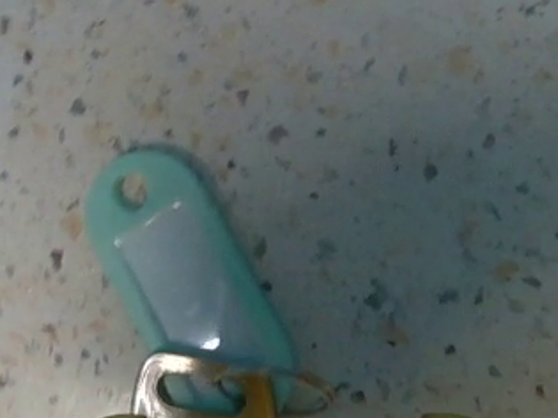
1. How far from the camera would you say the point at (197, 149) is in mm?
around 113 mm
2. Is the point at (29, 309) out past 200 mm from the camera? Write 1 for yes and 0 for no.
0
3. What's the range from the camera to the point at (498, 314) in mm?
around 104 mm
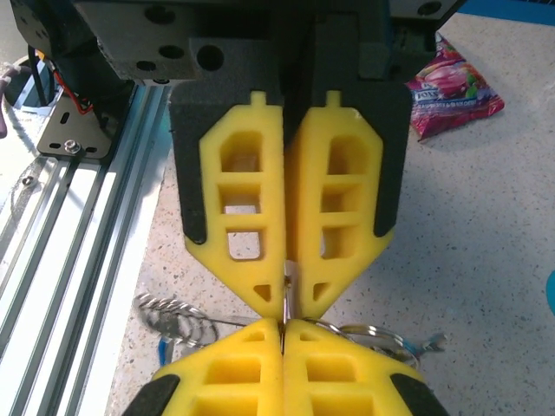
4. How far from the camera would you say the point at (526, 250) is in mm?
around 345 mm
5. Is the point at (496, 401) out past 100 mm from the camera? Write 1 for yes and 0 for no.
1
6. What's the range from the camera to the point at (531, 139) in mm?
around 415 mm
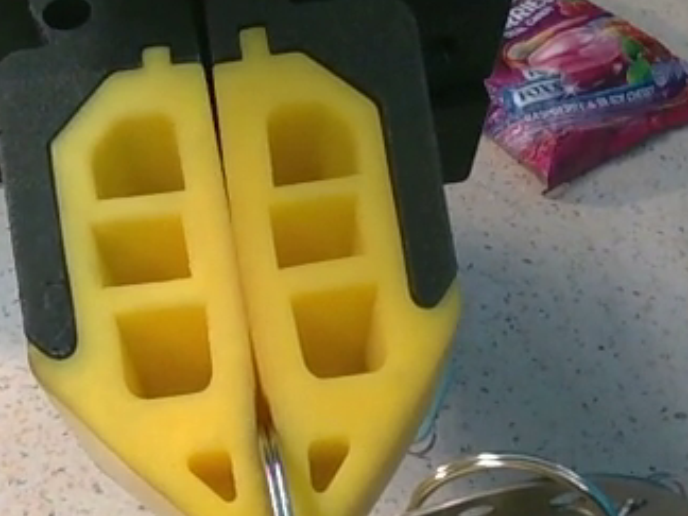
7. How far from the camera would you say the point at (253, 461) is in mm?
around 94 mm
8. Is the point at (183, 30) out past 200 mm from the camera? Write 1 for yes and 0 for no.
0
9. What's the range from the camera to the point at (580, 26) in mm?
around 469 mm
